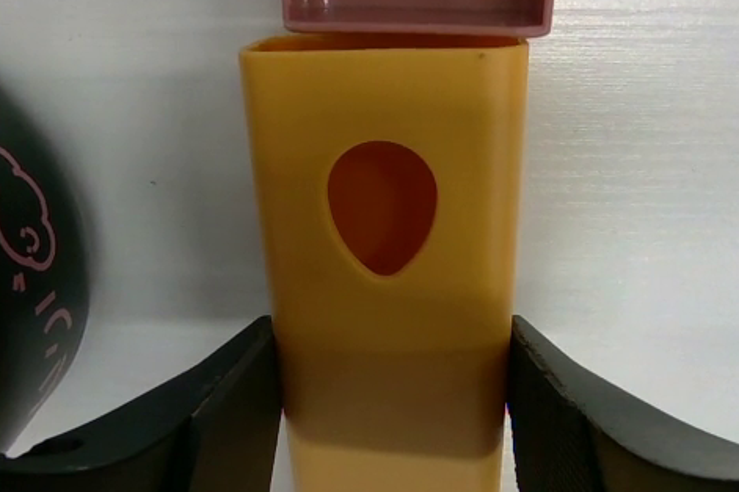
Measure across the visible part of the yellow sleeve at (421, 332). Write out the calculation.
True span ≈ 4.7 cm
Edges: (275, 332), (509, 332)
Span in pixels = 509 - 275 = 234 px
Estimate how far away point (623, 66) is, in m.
0.127
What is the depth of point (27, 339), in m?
0.117
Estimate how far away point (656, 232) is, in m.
0.143
